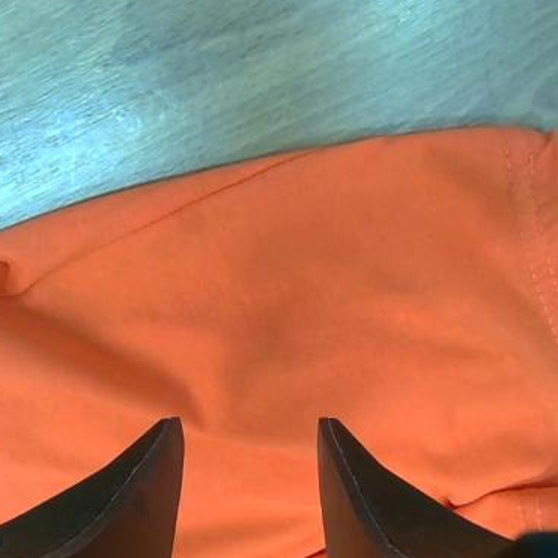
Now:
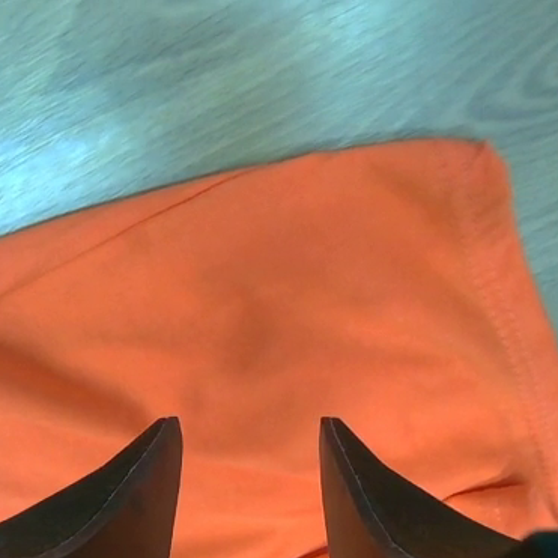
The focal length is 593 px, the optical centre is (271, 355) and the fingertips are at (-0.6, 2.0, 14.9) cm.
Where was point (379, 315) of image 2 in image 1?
[431, 306]
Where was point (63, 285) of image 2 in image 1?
[114, 261]
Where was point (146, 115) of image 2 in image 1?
[206, 91]
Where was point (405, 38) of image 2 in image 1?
[475, 21]
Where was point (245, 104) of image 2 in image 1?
[307, 84]
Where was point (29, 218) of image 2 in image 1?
[84, 192]
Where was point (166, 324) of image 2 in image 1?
[214, 304]
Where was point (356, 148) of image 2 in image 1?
[419, 134]
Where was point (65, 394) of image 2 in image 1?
[110, 370]
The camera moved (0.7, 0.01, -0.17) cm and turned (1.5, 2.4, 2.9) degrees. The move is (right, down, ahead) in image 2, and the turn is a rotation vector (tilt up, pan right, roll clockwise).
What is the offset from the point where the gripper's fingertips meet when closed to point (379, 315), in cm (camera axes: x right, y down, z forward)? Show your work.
Match in image 1: (431, 306)
Lens distortion: small
Corrected for the turn = (431, 306) rotated by (-1.5, -2.4, -2.9) degrees = (402, 315)
Disparity in x = 402 − 379 = 23 px
Pixels from centre = 402 − 271 = 131 px
Depth = (focal length × move right − pixels from centre × move ahead) / disparity = (593 × 0.7 − 131 × (-0.17)) / 23 = (415.1 − (-22.27)) / 23 = 437.37 / 23 = 19.0 cm
Right of the camera = (x − centre x) × depth / focal length = (379 − 271) × 19.0 / 593 = 3.5 cm
Down from the camera = (y − centre y) × depth / focal length = (315 − 355) × 19.0 / 593 = -1.3 cm
Offset = (right, down, depth) − fingertips = (3.5, -1.3, 19.0) − (-0.6, 2.0, 14.9) = (4.1, -3.3, 4.1) cm
Would closing now pinch that exact spot? no
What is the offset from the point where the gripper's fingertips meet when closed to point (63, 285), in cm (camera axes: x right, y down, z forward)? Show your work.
Match in image 1: (114, 261)
Lens distortion: small
Corrected for the turn = (114, 261) rotated by (-1.5, -2.4, -2.9) degrees = (84, 285)
Disparity in x = 84 − 63 = 21 px
Pixels from centre = 84 − 271 = -187 px
Depth = (focal length × move right − pixels from centre × move ahead) / disparity = (593 × 0.7 − (-187) × (-0.17)) / 21 = (415.1 − 31.79) / 21 = 383.31 / 21 = 18.3 cm
Right of the camera = (x − centre x) × depth / focal length = (63 − 271) × 18.3 / 593 = -6.4 cm
Down from the camera = (y − centre y) × depth / focal length = (285 − 355) × 18.3 / 593 = -2.2 cm
Offset = (right, down, depth) − fingertips = (-6.4, -2.2, 18.3) − (-0.6, 2.0, 14.9) = (-5.8, -4.2, 3.4) cm
Would closing now pinch that exact spot? no
